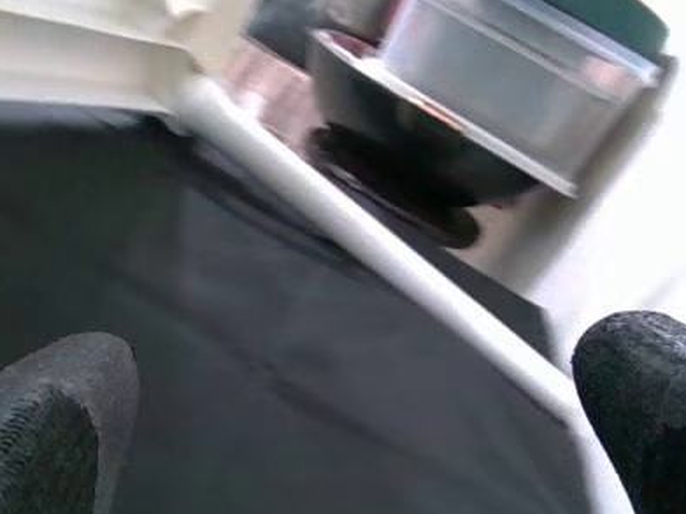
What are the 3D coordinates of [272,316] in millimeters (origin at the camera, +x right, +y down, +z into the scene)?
(-45, 38, 447)

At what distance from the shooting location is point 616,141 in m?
0.86

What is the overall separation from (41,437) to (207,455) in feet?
0.79

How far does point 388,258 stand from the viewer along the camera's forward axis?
0.52 metres

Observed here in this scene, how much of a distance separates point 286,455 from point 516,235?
710 millimetres

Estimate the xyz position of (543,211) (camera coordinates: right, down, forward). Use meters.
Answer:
(0.261, -0.059, 0.948)

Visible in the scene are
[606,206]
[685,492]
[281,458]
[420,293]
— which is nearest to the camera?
[685,492]

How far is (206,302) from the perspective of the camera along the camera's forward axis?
413 mm

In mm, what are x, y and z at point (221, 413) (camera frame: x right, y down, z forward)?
(-57, 73, 331)

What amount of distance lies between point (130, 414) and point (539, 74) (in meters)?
0.82

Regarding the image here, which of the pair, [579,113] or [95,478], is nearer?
[95,478]

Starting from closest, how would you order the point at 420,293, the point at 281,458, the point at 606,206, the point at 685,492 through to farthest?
the point at 685,492 < the point at 281,458 < the point at 420,293 < the point at 606,206

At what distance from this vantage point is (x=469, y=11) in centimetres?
83.2

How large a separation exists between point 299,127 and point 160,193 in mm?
530

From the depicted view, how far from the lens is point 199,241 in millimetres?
477

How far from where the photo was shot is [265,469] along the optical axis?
0.31m

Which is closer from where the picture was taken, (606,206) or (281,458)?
(281,458)

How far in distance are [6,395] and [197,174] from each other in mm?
519

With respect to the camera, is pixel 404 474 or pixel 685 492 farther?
pixel 404 474

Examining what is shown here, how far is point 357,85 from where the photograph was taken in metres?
0.88

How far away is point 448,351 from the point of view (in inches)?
22.56

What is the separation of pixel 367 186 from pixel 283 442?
0.60 meters

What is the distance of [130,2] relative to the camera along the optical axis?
465 mm
